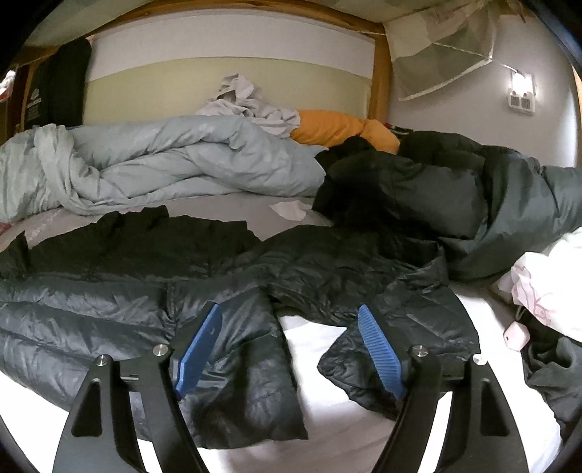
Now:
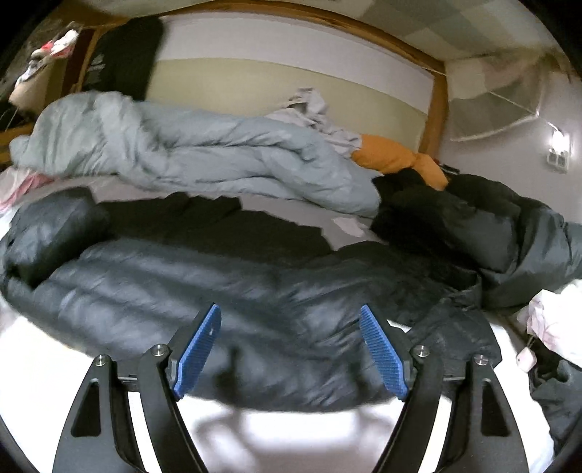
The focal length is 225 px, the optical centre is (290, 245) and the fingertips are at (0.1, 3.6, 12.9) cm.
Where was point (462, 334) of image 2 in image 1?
[420, 327]
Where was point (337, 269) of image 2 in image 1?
[251, 268]
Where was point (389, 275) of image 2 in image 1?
[323, 262]
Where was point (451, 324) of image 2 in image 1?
[405, 316]
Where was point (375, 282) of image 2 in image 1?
[296, 276]
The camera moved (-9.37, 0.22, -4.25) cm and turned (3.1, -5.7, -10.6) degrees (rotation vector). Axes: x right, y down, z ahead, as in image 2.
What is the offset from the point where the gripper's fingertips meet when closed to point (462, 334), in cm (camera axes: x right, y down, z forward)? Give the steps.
Match in image 1: (420, 327)
Lens distortion: too large to triangulate
Estimated depth ≈ 21.4 cm
Right of the camera ≈ 22.6 cm
Down from the camera ≈ 11.7 cm
From the fingertips = (right, down, depth) - fingertips = (22.6, 11.7, 21.4) - (0.1, 3.6, 12.9) = (22.5, 8.1, 8.5) cm
Between the fingers? no
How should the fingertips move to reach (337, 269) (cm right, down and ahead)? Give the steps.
Match in image 1: (251, 268)
Lens distortion: small
Corrected for the turn = (251, 268) rotated by (-3.1, 5.7, 10.6) degrees = (269, 274)
Parallax in x = 269 - 337 = -68 px
Pixels from centre = 269 - 290 = -21 px
Depth = (focal length * move right - pixels from centre * move ahead) / parallax = (225 * (-9.37) - (-21) * (-4.25)) / (-68) = (-2108.25 - 89.25) / (-68) = -2197.5 / (-68) = 32.3 cm
Right of the camera = (x - centre x) * depth / focal length = (337 - 290) * 32.3 / 225 = 6.7 cm
Down from the camera = (y - centre y) * depth / focal length = (269 - 245) * 32.3 / 225 = 3.4 cm
From the fingertips = (right, down, depth) - fingertips = (6.7, 3.4, 32.3) - (0.1, 3.6, 12.9) = (6.6, -0.2, 19.4) cm
Between the fingers? no
